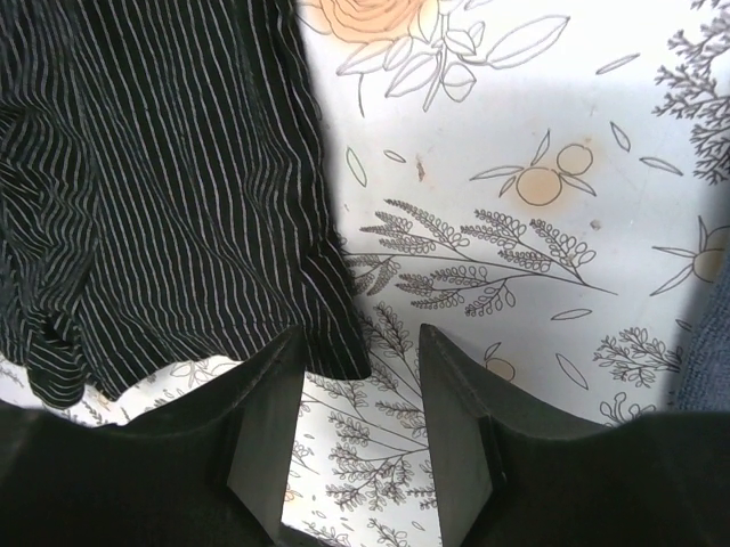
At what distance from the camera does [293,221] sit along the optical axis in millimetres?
148

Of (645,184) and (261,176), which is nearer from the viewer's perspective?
(645,184)

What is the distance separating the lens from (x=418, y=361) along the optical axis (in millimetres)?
158

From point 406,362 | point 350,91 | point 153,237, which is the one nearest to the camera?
point 350,91

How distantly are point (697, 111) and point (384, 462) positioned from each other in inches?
6.05

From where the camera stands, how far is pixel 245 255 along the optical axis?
163mm

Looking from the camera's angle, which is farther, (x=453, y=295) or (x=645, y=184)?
(x=453, y=295)

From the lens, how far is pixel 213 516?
0.215 ft

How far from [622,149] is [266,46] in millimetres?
103

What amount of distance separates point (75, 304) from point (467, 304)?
179mm

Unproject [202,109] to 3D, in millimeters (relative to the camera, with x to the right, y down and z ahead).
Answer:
(-56, -58, 153)

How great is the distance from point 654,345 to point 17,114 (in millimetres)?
263

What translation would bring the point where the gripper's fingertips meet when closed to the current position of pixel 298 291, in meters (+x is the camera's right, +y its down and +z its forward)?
(-0.022, -0.015, 0.005)

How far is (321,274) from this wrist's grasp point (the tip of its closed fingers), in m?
0.03

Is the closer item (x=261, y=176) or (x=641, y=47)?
(x=641, y=47)

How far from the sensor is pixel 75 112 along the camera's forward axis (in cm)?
18.1

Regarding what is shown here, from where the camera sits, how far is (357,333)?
0.507ft

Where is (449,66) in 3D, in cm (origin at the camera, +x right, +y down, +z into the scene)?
(2.3, -5.8, 12.1)

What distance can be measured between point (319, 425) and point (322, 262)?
78 millimetres

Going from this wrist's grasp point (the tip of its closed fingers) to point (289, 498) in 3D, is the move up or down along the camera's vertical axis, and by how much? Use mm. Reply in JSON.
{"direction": "down", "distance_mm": 88}

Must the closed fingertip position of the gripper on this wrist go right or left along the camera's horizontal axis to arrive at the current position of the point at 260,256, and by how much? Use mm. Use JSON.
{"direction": "left", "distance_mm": 36}

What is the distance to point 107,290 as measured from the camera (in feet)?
0.65

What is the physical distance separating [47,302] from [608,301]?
0.24 meters

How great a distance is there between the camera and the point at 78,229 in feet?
0.65

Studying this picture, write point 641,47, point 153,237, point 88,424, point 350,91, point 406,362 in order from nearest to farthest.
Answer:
point 641,47
point 350,91
point 406,362
point 153,237
point 88,424

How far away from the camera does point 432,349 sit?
120mm

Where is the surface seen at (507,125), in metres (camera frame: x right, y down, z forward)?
(0.038, -0.041, 0.120)
